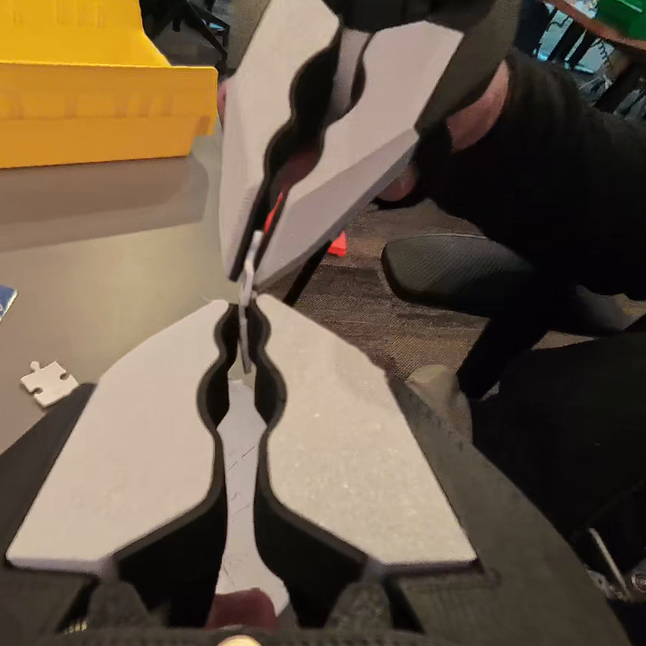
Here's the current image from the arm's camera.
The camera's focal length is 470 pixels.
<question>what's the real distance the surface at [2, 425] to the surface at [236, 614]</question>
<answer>17.7 centimetres.</answer>
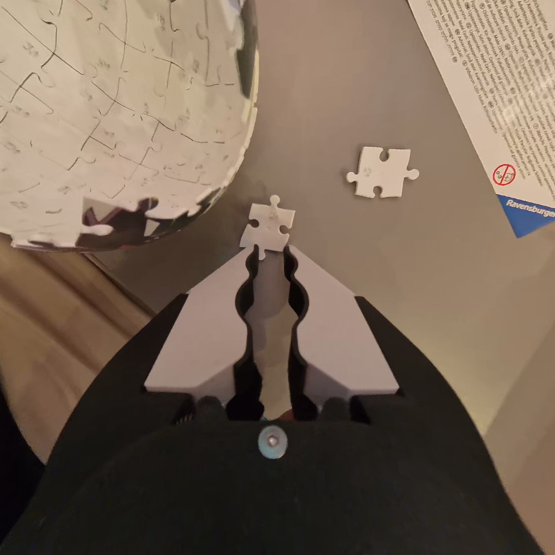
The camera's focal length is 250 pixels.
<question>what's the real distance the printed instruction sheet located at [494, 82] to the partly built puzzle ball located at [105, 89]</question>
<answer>20.8 centimetres.</answer>
